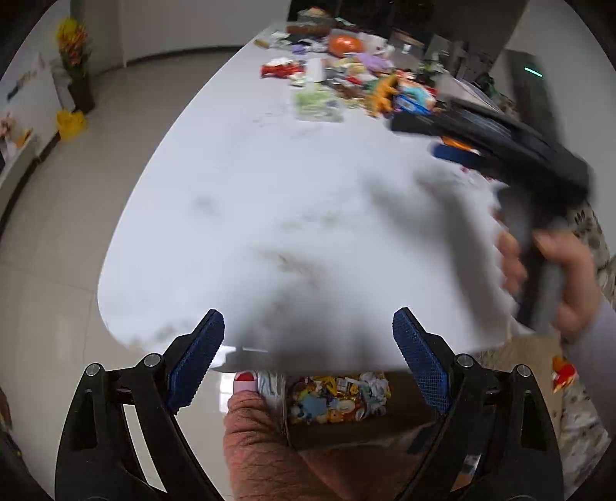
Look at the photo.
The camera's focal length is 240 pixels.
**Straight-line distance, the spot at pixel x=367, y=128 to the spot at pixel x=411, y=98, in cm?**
around 14.9 cm

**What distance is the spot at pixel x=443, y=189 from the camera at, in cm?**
around 29.7 cm

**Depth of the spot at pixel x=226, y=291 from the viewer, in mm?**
around 175 mm

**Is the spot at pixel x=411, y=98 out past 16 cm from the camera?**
yes

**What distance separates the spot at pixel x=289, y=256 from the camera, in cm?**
around 20.0 cm

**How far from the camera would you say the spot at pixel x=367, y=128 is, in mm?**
around 327 mm

